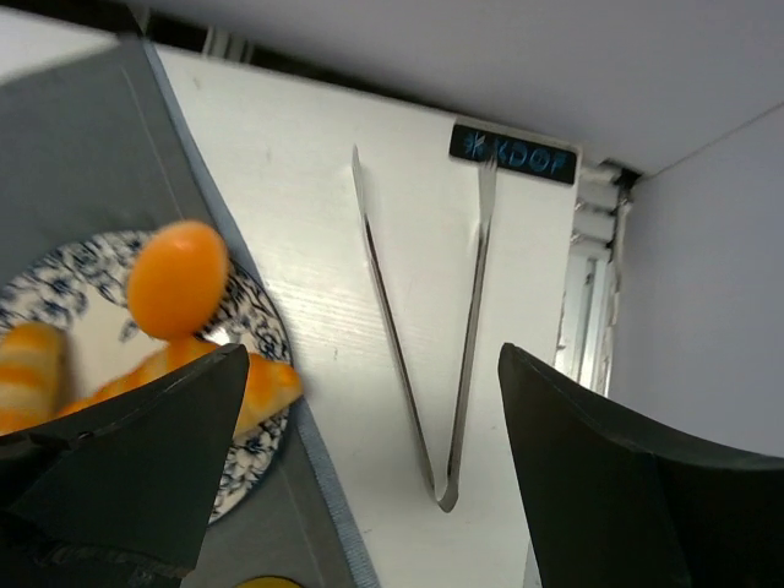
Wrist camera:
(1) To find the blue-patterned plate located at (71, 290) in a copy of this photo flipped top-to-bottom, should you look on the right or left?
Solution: left
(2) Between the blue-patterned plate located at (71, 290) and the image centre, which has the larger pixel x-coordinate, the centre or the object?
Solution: the centre
